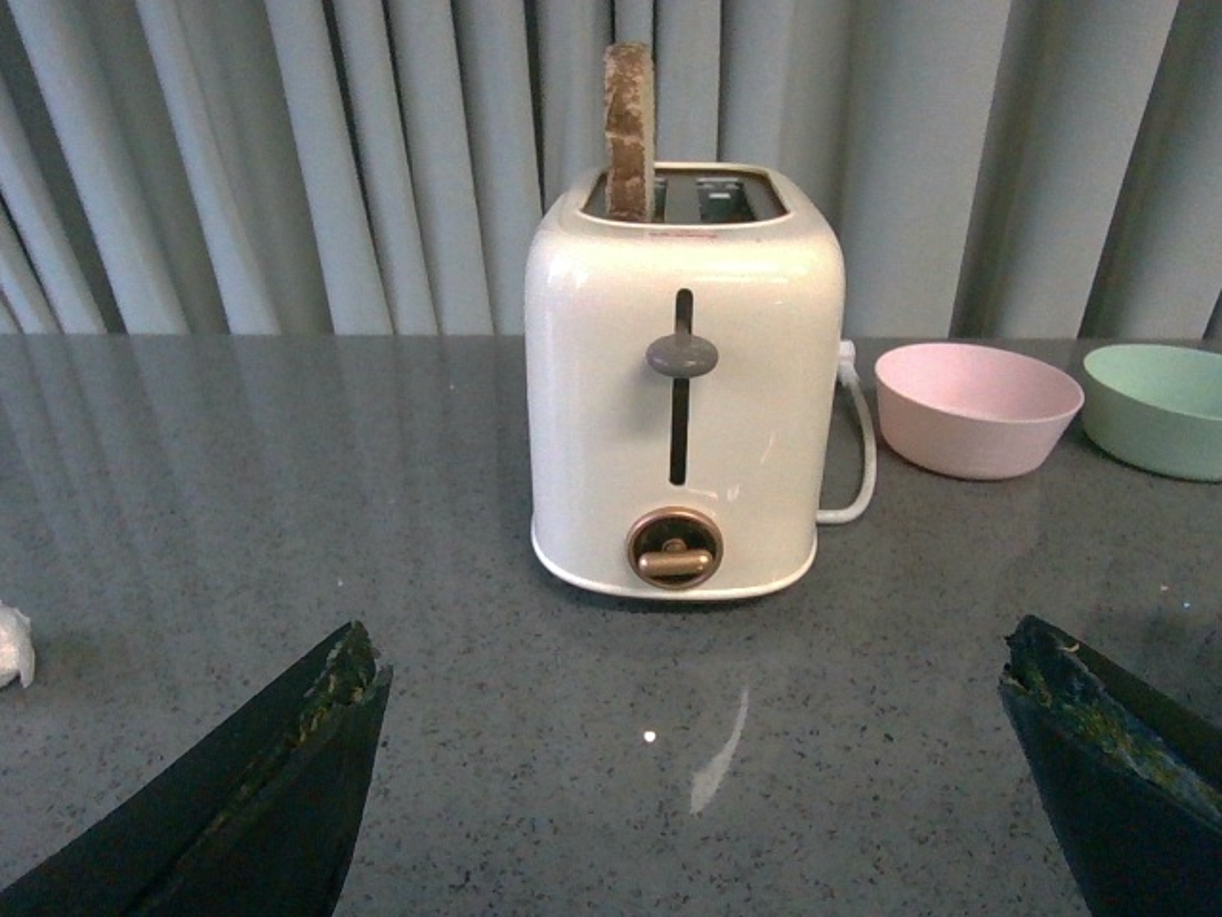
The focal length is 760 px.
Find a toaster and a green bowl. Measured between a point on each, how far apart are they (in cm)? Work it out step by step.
Toaster: at (684, 329), depth ≈ 26.9 cm
Green bowl: at (1152, 411), depth ≈ 42.7 cm
Difference across the image ≈ 28.1 cm
Depth difference = 42.7 - 26.9 = 15.8 cm
Total distance = √(difference across the image² + depth difference²) = √(28.1² + 15.8²) = 32.2 cm
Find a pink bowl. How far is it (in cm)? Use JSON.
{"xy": [951, 392], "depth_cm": 50.8}
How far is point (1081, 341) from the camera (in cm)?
64.6
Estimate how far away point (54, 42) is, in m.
0.542
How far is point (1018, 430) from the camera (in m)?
0.412
